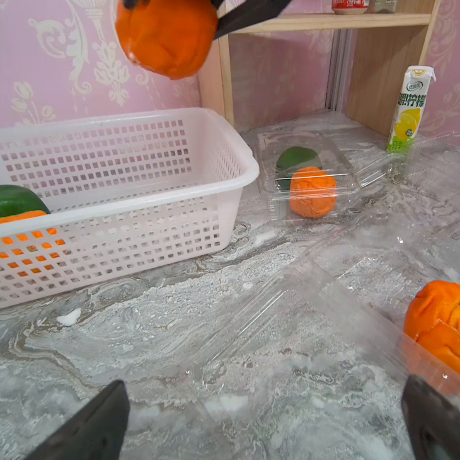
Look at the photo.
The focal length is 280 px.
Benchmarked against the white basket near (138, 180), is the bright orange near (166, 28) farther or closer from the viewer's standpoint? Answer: closer
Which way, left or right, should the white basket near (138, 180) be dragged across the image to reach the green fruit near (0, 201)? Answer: left
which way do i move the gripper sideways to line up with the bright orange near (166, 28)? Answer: left
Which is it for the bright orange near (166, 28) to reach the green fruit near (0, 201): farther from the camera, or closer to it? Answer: farther
